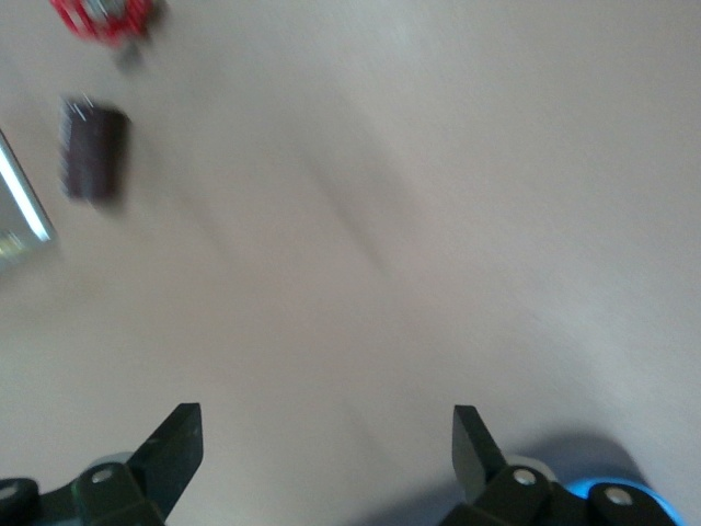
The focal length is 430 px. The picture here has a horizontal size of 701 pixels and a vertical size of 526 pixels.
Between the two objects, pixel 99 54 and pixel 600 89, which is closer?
pixel 600 89

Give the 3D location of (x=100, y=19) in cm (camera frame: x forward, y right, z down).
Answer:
(23.5, -14.2, -13.9)

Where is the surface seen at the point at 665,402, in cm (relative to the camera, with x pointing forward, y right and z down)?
(25.3, 18.7, 8.1)

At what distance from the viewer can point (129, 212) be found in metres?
0.292

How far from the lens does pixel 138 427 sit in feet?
1.084

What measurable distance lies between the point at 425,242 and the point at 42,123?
0.273 metres

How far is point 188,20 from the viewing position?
256 millimetres

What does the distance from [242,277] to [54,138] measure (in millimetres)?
163

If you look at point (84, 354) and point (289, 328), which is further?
point (84, 354)

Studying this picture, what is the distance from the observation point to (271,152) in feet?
0.867

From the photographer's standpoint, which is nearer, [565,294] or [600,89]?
[600,89]

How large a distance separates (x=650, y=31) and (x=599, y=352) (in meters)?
0.175

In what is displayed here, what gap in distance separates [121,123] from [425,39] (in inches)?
7.90

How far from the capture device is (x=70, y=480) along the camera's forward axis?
35.6 centimetres

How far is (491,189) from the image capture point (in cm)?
24.5

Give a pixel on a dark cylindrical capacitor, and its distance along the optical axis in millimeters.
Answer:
(94, 149), 265 millimeters

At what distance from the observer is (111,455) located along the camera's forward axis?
34.1 cm

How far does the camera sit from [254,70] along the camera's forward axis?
0.255 metres
